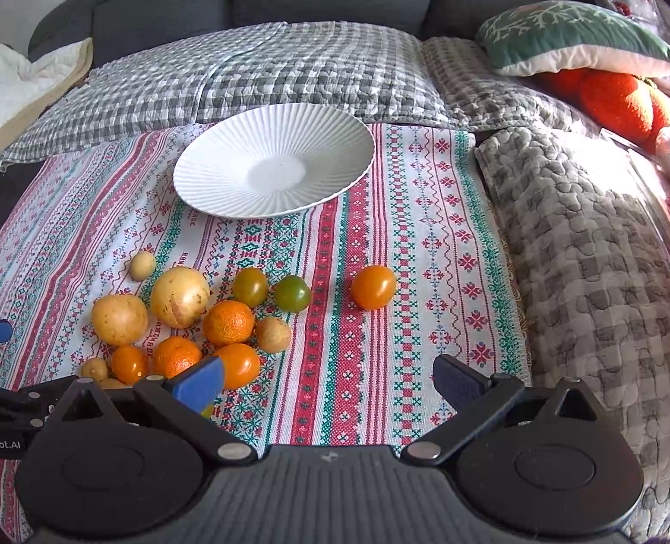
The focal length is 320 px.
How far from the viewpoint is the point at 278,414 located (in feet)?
0.640

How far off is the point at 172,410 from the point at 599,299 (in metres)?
0.267

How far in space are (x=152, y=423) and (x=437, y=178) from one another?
1.119ft

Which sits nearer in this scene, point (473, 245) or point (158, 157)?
point (473, 245)

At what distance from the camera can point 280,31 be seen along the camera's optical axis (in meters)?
0.627

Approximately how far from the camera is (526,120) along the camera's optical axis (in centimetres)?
32.3

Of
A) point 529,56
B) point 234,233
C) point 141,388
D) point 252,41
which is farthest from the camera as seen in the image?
point 252,41

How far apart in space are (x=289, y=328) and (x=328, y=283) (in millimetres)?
49

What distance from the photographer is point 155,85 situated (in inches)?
16.53

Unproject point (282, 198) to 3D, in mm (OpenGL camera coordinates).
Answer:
(-50, 70, -297)

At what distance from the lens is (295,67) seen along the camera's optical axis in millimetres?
414

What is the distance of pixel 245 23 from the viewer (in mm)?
701

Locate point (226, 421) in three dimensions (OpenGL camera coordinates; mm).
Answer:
(-73, -101, -193)

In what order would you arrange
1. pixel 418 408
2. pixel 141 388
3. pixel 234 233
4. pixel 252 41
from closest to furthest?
1. pixel 141 388
2. pixel 418 408
3. pixel 234 233
4. pixel 252 41

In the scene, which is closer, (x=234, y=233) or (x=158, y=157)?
(x=234, y=233)

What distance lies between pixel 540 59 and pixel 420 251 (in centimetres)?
38.1

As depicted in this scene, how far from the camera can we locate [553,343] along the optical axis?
0.204 meters

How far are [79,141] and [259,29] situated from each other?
20.51 inches

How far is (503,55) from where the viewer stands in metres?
0.355

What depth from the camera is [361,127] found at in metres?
0.330

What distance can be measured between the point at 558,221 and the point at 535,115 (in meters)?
0.206

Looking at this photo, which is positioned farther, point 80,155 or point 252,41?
point 252,41

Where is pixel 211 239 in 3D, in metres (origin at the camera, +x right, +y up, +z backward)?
(-0.118, 0.032, -0.291)
